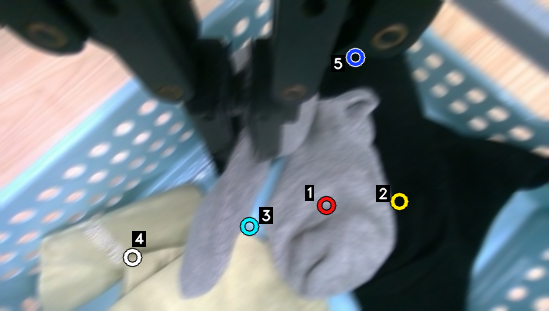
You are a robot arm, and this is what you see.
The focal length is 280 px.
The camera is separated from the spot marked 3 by 18.2 cm.
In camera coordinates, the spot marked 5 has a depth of 18.5 cm.
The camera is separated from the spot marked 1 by 15.4 cm.
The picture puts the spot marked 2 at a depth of 16.8 cm.
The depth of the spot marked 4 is 16.4 cm.
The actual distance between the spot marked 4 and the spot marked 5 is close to 18.6 cm.
